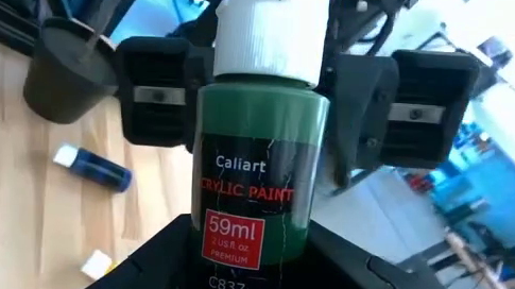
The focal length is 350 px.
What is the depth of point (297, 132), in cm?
7.6
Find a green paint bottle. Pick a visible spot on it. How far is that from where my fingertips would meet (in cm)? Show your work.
Where the fingertips would meet: at (247, 232), depth: about 10.9 cm
Green paint bottle: at (259, 166), depth: about 7.5 cm
Ahead = object depth - fingertip depth = 7.5 - 10.9 = -3.4 cm
Right of the fingertips: about -0.1 cm
Down from the fingertips: about -2.0 cm
Distance = sqrt(ahead^2 + right^2 + down^2) = sqrt((-3.4)^2 + (-0.1)^2 + (-2.0)^2) = 3.9 cm
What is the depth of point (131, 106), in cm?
20.7
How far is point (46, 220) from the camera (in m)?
0.379
